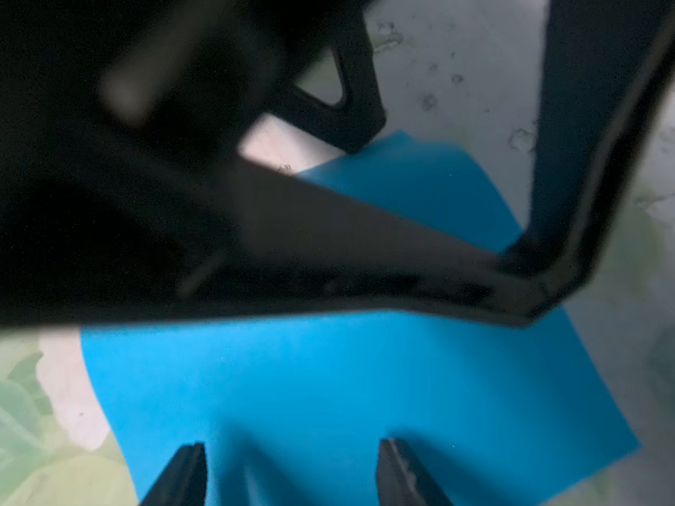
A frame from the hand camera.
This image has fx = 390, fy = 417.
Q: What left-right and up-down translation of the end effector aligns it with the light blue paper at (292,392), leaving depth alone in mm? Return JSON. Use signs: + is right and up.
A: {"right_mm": 3, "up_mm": 2}
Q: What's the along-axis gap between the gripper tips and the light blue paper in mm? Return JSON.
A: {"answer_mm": 17}
